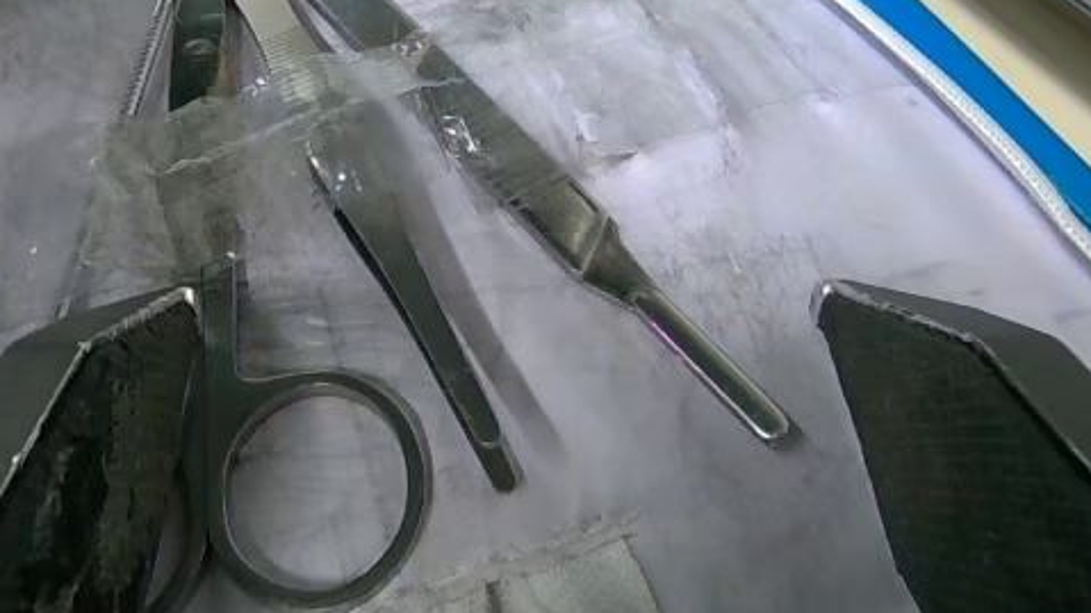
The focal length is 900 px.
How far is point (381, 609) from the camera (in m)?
0.08
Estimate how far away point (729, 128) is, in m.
0.12
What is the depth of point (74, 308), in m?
0.11
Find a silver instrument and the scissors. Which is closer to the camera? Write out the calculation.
Silver instrument: at (493, 149), depth ~ 12.1 cm
Scissors: at (233, 404), depth ~ 9.8 cm
Depths: 9.8 < 12.1
Closer to the camera: scissors
